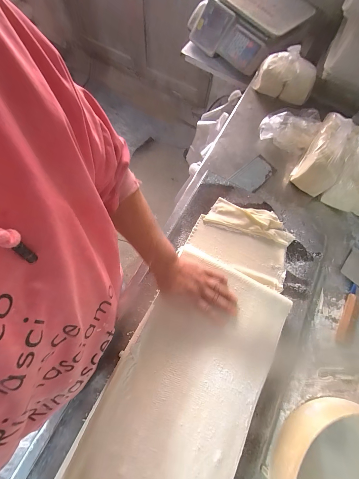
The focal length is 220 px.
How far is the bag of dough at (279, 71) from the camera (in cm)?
63.5
